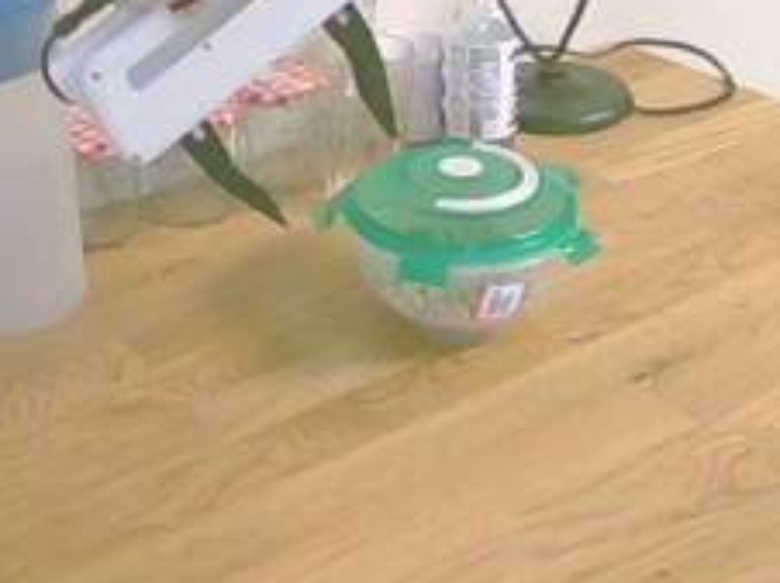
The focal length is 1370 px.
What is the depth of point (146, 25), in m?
0.772
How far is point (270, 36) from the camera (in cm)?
79.8
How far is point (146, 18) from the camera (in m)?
0.772
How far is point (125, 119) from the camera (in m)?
0.788
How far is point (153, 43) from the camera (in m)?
0.780
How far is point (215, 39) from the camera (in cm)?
78.9
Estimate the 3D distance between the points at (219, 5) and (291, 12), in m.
0.044
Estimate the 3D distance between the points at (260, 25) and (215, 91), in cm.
4.6
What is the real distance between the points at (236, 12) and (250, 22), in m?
0.011
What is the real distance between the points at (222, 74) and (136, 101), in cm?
5.3
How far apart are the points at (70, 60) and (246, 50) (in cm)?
10.2
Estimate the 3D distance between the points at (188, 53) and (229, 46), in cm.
2.5
